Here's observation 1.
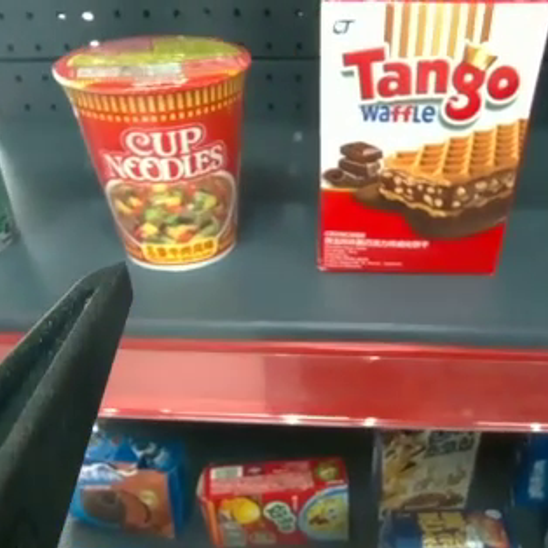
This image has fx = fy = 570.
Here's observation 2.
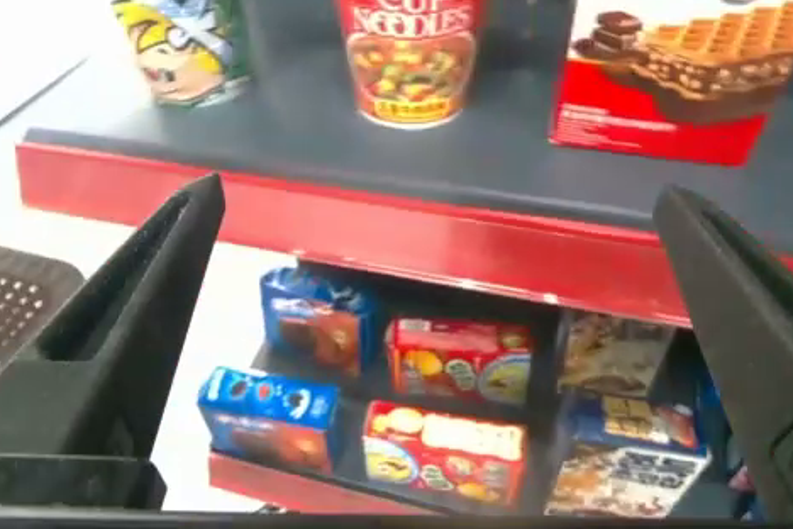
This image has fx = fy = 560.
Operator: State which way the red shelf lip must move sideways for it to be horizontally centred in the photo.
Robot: Left.
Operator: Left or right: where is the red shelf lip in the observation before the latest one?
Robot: Right.
